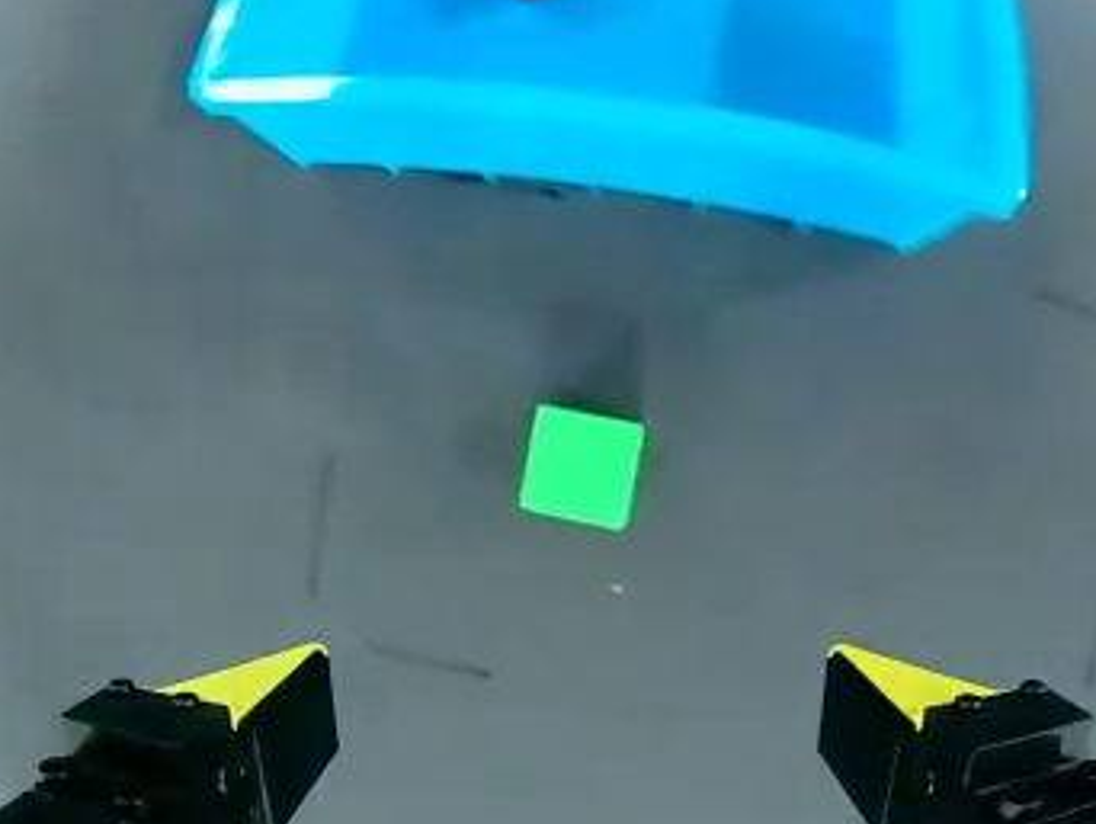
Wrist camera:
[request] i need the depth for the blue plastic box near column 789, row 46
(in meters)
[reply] 0.209 meters
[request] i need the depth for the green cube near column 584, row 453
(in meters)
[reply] 0.185 meters
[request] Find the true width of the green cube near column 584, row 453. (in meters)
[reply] 0.031 meters
